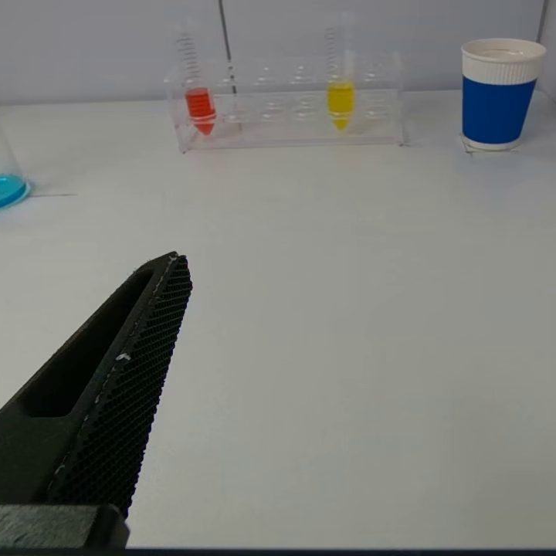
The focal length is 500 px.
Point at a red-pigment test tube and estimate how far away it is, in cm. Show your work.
Position in the image: (198, 95)
Endpoints: (195, 87), (207, 134)
Apparent size = sqrt((207 - 195)**2 + (134 - 87)**2) = 49 px
True size ~ 4.7 cm
Depth = focal length * true size / apparent size = 500 * 4.7 / 49 = 48.0 cm
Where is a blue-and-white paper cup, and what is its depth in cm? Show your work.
Position in the image: (503, 60)
Endpoints: (503, 38), (503, 149)
Apparent size = 149 - 38 = 111 px
True size ~ 10.7 cm
Depth = focal length * true size / apparent size = 500 * 10.7 / 111 = 48.2 cm
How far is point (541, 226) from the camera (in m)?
0.393
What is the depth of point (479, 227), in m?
0.396
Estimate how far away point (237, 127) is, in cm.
54.5
